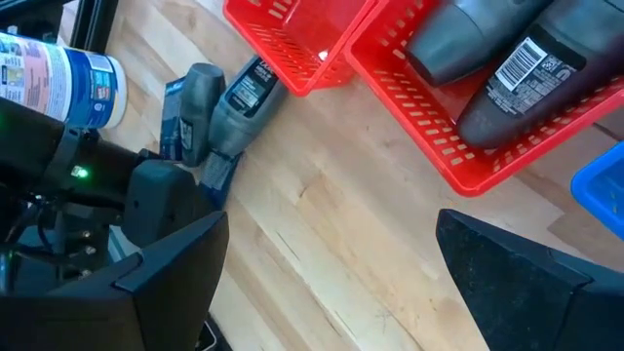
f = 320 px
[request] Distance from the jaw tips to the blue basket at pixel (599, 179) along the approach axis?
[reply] 2.7 centimetres.
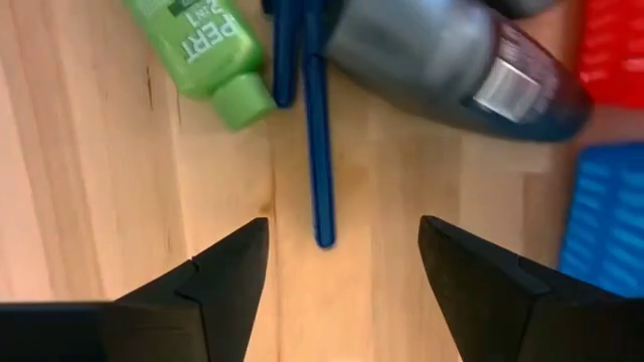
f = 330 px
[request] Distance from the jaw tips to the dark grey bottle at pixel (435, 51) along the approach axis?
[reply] 0.9 centimetres.
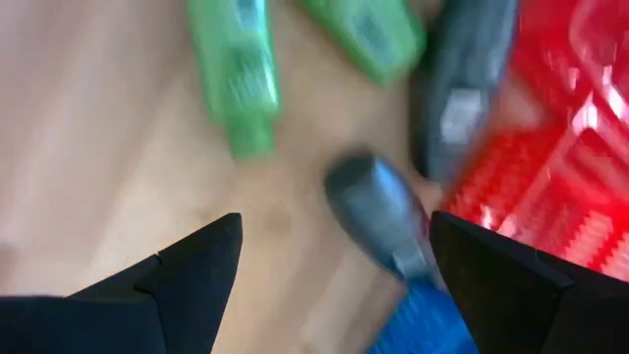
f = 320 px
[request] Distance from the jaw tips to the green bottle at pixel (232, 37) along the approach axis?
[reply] 5.0 centimetres.
